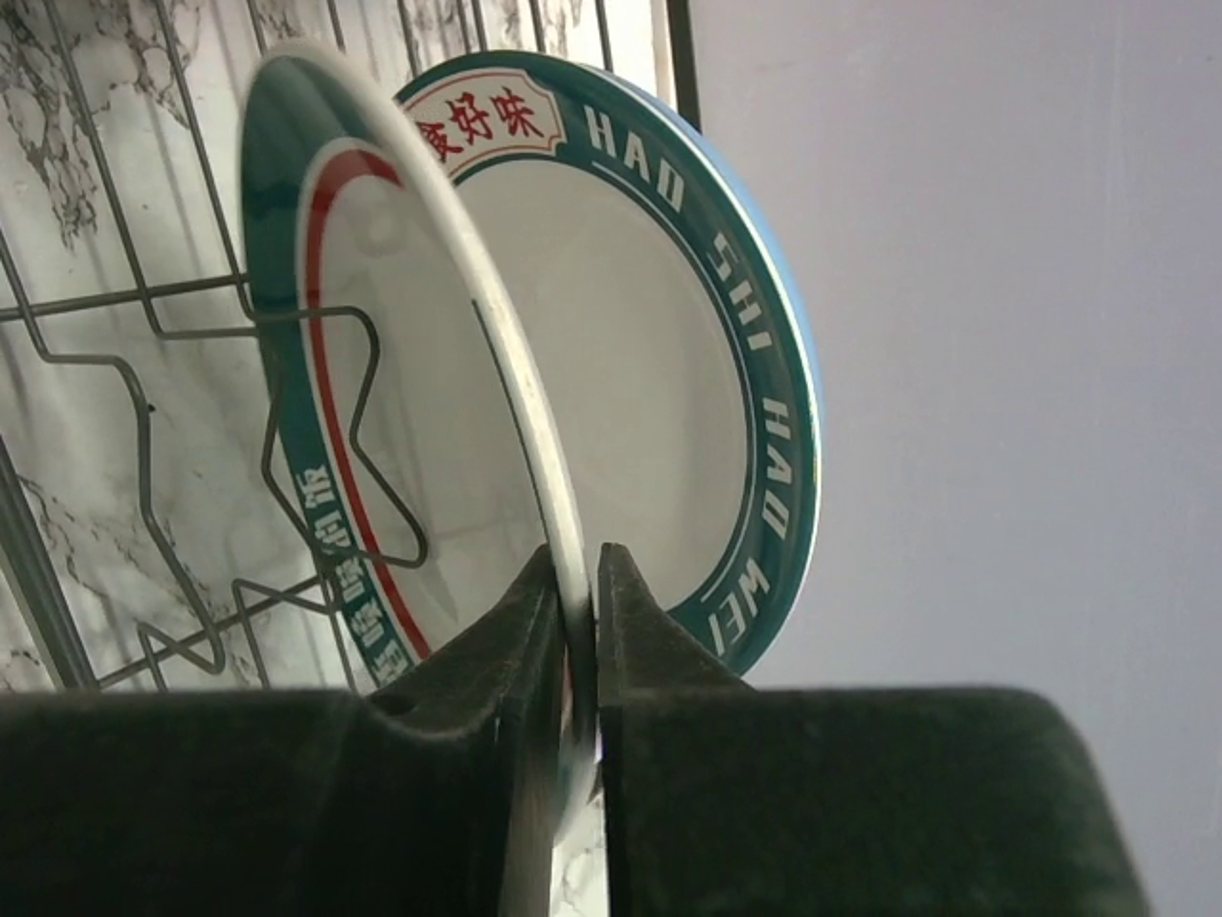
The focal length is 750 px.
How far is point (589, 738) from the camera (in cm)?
12.5
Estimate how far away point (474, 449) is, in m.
0.192
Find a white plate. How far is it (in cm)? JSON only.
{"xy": [642, 268], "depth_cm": 19.8}
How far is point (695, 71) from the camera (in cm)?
46.7
